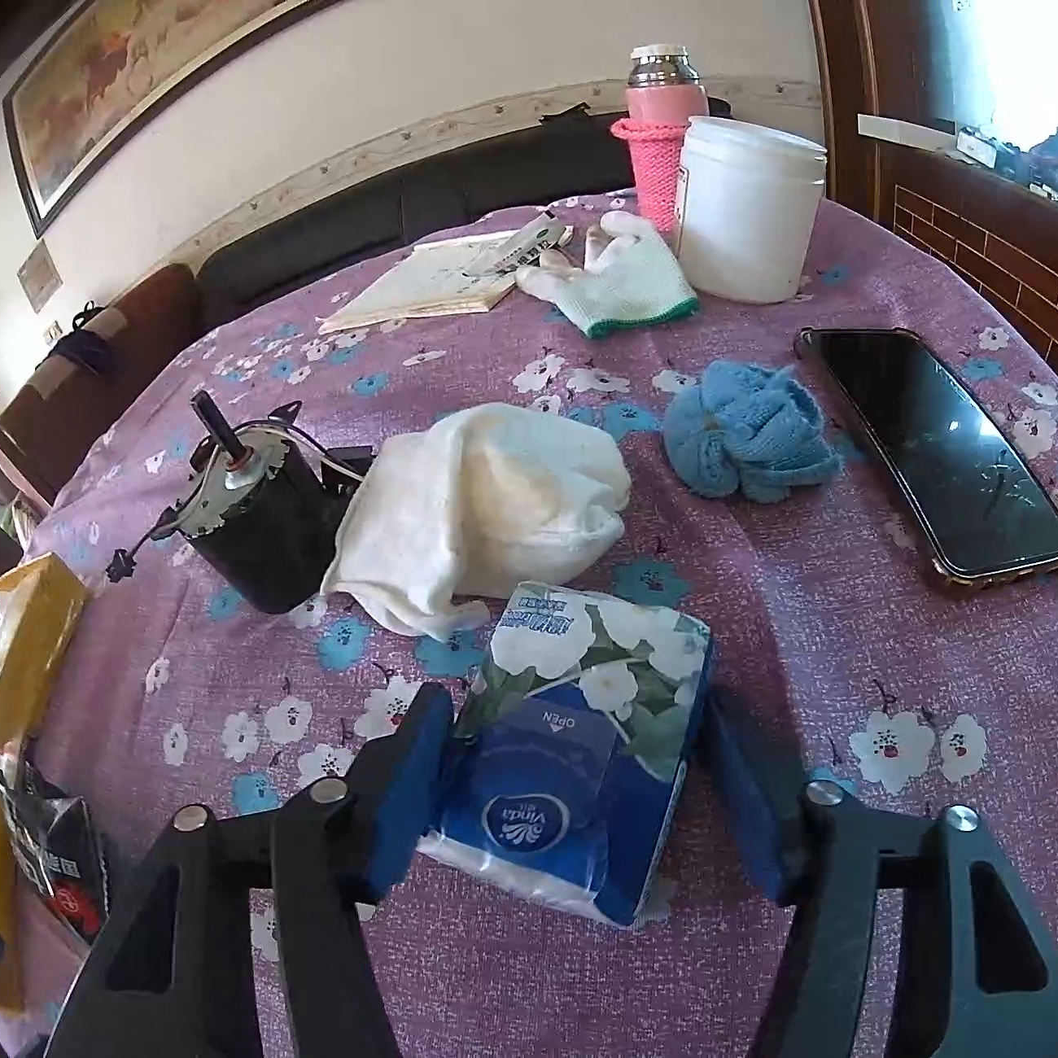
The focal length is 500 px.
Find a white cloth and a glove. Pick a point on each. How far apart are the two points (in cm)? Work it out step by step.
White cloth: at (491, 505), depth ≈ 13.4 cm
Glove: at (628, 285), depth ≈ 24.0 cm
Difference in the image plane ≈ 14.4 cm
Depth difference = 24.0 - 13.4 = 10.6 cm
Total distance = √(difference in the image plane² + depth difference²) = √(14.4² + 10.6²) = 17.9 cm
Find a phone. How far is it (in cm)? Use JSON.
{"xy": [939, 448], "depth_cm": 15.6}
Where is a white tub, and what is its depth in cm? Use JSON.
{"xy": [743, 212], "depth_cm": 21.0}
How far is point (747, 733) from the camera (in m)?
0.094
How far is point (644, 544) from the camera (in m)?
0.162
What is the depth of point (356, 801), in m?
0.072
